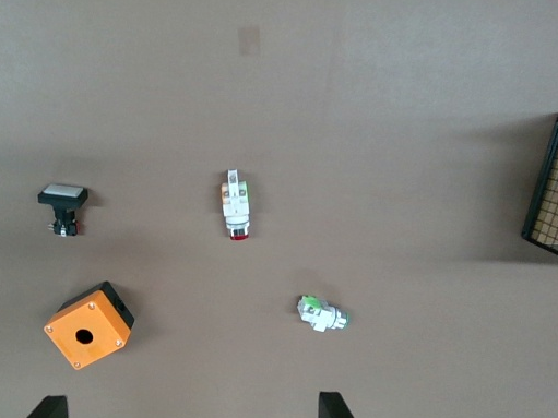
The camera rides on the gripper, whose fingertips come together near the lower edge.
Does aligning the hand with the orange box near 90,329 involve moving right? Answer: No
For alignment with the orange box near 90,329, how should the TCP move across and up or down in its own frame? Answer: Left 151 millimetres, down 72 millimetres
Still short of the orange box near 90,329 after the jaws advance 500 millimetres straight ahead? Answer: No
